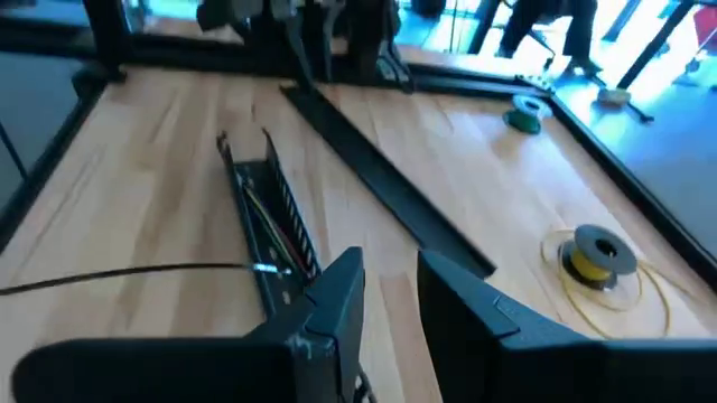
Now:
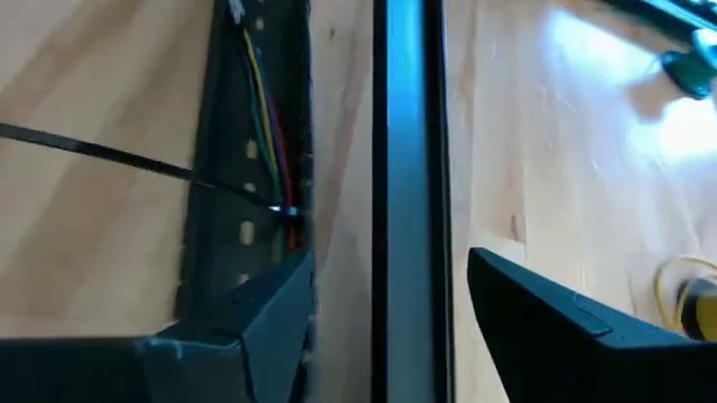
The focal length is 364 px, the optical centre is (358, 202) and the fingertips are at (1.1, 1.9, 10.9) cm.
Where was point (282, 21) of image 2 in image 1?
[261, 178]
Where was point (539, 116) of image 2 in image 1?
[435, 177]
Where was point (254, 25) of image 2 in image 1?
[251, 182]
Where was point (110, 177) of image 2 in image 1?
[206, 282]
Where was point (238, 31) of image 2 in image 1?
[244, 192]
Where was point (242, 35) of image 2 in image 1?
[246, 192]
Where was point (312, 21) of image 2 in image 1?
[282, 169]
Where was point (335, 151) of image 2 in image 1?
[320, 235]
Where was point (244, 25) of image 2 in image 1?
[245, 186]
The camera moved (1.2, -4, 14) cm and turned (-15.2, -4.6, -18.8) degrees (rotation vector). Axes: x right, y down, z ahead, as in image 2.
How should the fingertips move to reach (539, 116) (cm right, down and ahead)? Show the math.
In image 1: (435, 177)
Lens distortion: small
With the camera's turn undone = (435, 177) rotated by (15.2, 4.6, 18.8) degrees = (491, 110)
Disparity in x = 491 - 539 = -48 px
Pixels from centre = 491 - 358 = 133 px
Depth = (focal length * move right - pixels from centre * move ahead) / disparity = (364 * 1.2 - 133 * 14) / (-48) = (436.8 - 1862) / (-48) = -1425.2 / (-48) = 29.7 cm
Right of the camera ~ 15.0 cm
Down from the camera ~ -7.1 cm
From the fingertips = (right, down, depth) - fingertips = (15.0, -7.1, 29.7) - (1.1, 1.9, 10.9) = (13.9, -9.0, 18.8) cm
Between the fingers? no
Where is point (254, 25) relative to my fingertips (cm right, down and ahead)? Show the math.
In image 1: (251, 182)
Lens distortion: small
With the camera's turn undone = (251, 182) rotated by (15.2, 4.6, 18.8) degrees = (305, 53)
Disparity in x = 305 - 254 = 51 px
Pixels from centre = 305 - 358 = -53 px
Depth = (focal length * move right - pixels from centre * move ahead) / disparity = (364 * 1.2 - (-53) * 14) / 51 = (436.8 - (-742)) / 51 = 1178.8 / 51 = 23.1 cm
Right of the camera ~ -6.6 cm
Down from the camera ~ -11.4 cm
From the fingertips = (right, down, depth) - fingertips = (-6.6, -11.4, 23.1) - (1.1, 1.9, 10.9) = (-7.7, -13.3, 12.2) cm
Between the fingers? no
